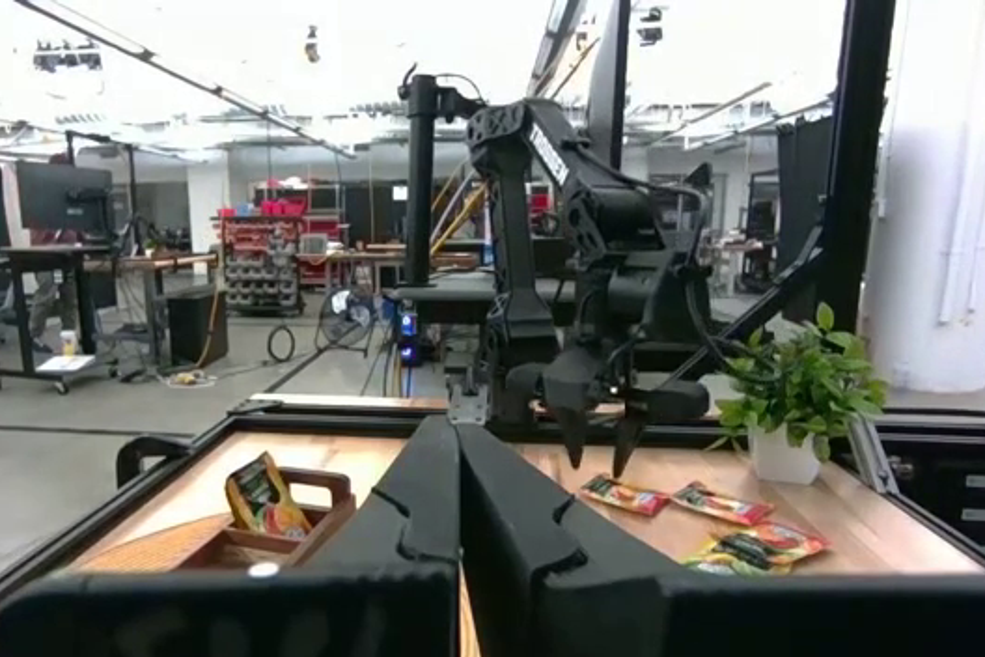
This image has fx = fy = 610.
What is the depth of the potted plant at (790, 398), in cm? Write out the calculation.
Actual size ≈ 14.0 cm
Endpoints: (748, 441), (853, 337)
Size in pixels = sqrt((853 - 748)^2 + (441 - 337)^2) = 148 px
Depth = focal length * actual size / size in pixels = 610 * 14.0 / 148 = 57.7 cm
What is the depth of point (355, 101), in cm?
452.6
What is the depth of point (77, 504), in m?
2.18
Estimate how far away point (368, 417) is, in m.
0.79
